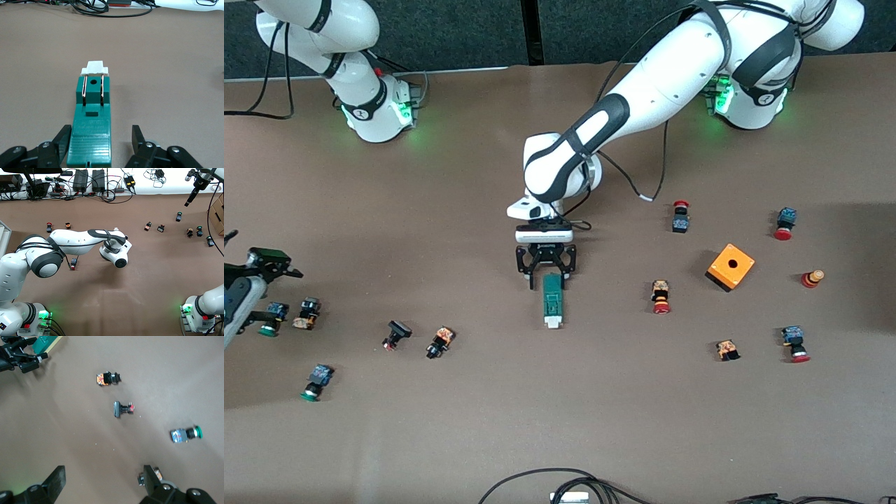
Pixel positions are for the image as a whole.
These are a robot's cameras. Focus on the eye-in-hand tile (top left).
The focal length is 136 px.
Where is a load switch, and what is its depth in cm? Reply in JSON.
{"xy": [93, 115], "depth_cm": 15.9}
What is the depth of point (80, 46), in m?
0.317
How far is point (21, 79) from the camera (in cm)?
24.0
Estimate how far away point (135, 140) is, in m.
0.134
